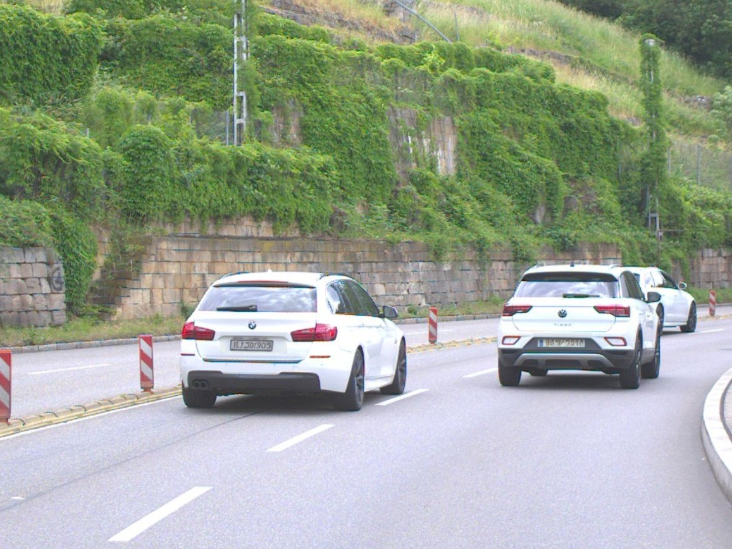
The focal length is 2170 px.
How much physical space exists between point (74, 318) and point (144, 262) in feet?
12.8

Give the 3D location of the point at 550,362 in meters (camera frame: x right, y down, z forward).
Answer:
(2.26, 1.08, 26.67)

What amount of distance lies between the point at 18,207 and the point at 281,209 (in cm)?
1245

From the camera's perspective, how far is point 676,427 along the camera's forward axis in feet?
70.2

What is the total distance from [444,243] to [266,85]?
33.0 ft

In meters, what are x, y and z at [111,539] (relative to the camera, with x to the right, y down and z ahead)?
(-1.45, 1.49, 12.26)

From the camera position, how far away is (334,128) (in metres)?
57.0

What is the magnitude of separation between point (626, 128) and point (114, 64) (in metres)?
29.1

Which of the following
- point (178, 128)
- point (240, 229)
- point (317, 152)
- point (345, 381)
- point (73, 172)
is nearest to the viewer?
point (345, 381)

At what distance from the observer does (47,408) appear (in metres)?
22.9

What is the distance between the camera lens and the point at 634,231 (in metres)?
70.8

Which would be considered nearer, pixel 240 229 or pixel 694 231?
pixel 240 229

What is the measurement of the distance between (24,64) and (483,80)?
23.1m

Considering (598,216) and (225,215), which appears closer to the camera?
(225,215)

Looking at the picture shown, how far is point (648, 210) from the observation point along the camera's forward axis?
73.7m

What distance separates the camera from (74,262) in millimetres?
40207

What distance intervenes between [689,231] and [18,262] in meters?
40.3

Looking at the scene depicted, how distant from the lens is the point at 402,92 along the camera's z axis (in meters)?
60.8

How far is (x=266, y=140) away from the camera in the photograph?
50397mm

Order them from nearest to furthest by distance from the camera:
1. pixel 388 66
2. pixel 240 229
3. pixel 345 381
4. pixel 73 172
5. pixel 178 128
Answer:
1. pixel 345 381
2. pixel 73 172
3. pixel 178 128
4. pixel 240 229
5. pixel 388 66

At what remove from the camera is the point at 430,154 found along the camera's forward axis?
2416 inches

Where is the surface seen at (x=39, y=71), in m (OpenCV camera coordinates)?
(-6.92, -4.28, 45.83)

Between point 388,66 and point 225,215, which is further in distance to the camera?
point 388,66
